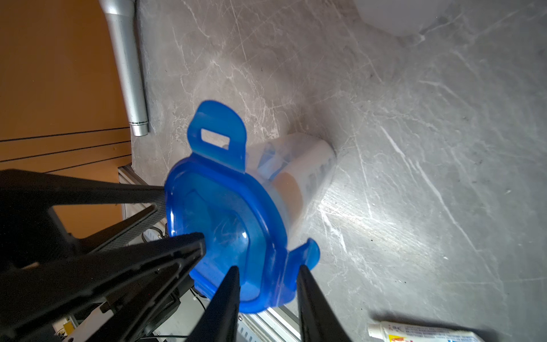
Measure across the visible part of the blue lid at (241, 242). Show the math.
Real span ≈ 8.1 cm
Opposite edges: (189, 156), (279, 304)
Apparent span = √((279 − 189)² + (304 − 156)²) = 173 px
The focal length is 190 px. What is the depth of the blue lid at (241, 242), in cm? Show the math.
Depth = focal length × real span ÷ apparent span = 190 × 8.1 ÷ 173 = 8.9 cm
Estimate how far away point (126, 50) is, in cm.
30.8
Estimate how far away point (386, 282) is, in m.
0.21
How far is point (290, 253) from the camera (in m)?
0.09
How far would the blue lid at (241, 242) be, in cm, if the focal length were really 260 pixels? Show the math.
Depth = focal length × real span ÷ apparent span = 260 × 8.1 ÷ 173 = 12.2 cm
